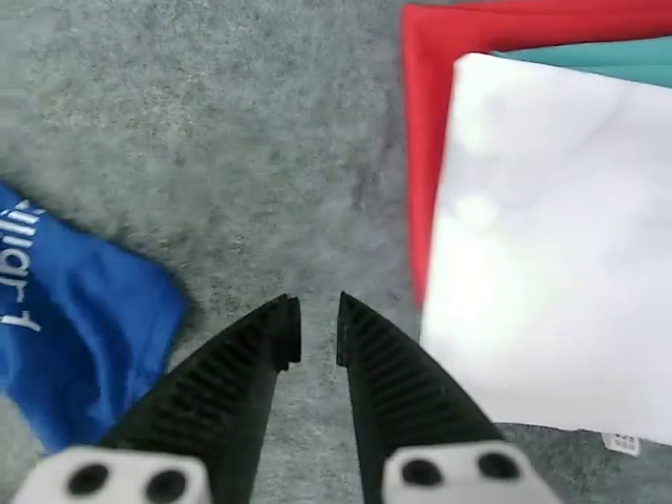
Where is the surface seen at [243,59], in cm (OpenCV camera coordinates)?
(-4.1, -8.8, 22.5)

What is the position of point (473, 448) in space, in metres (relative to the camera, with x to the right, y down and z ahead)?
(0.024, 0.034, 0.080)

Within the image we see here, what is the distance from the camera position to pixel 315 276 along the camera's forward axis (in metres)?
0.245

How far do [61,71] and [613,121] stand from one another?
0.796ft

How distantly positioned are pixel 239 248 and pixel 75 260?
84mm

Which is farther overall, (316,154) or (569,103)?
(316,154)

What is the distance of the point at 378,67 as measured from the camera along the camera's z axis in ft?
0.732

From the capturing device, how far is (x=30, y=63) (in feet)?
0.754

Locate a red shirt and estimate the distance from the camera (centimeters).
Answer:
[426, 126], 21.5 centimeters

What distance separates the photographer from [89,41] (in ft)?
0.743

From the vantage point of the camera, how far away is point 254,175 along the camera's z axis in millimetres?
236

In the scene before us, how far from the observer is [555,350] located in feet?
0.618

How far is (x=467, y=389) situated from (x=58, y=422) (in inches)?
7.99

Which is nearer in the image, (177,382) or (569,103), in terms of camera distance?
(177,382)

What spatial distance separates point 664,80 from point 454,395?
171mm

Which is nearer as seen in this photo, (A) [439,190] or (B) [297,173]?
(A) [439,190]

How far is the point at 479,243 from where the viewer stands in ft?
0.615

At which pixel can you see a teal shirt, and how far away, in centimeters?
(589,58), 19.3 centimeters

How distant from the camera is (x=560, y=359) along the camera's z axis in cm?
18.9

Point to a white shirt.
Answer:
(555, 240)
